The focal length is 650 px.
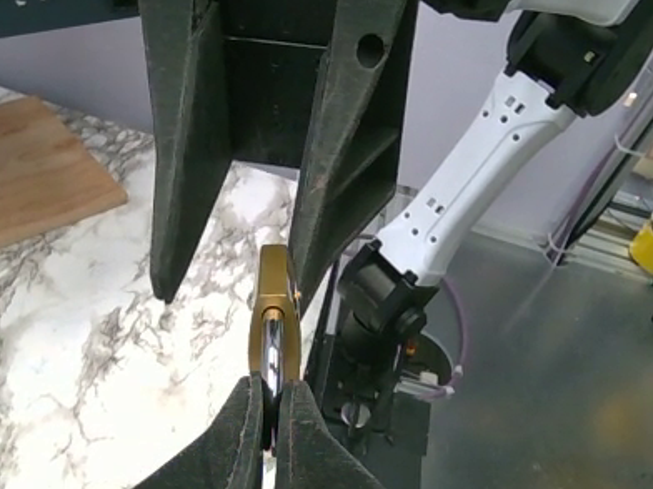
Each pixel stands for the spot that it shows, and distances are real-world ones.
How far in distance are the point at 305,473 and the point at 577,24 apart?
1.663ft

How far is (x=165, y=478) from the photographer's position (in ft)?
0.28

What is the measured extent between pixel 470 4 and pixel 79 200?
56.7 cm

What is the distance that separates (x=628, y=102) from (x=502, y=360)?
1.112 ft

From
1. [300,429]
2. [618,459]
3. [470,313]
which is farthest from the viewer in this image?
[470,313]

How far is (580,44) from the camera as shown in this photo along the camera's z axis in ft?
1.69

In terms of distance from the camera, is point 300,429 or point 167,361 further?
point 167,361

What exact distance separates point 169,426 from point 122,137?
17.24 inches

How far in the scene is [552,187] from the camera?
0.89 meters

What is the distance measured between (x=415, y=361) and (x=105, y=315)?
34.1 centimetres

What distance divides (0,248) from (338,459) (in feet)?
2.29

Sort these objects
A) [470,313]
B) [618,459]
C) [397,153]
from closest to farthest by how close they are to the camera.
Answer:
1. [397,153]
2. [618,459]
3. [470,313]

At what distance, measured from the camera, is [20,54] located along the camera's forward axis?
87.9 centimetres

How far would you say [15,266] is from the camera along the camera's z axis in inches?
26.84

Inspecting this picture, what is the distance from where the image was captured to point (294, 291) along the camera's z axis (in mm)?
172

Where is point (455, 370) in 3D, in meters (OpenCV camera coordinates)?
(0.146, 0.143, 0.733)

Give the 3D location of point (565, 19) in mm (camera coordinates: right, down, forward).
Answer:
(181, -170, 519)

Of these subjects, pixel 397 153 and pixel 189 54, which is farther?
pixel 397 153

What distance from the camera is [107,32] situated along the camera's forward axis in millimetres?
844

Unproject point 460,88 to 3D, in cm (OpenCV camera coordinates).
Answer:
(16.4, -18.9, 82.9)

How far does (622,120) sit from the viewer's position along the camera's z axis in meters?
0.81

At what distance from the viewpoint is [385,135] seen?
22.7cm

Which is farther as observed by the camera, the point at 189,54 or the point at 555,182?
the point at 555,182
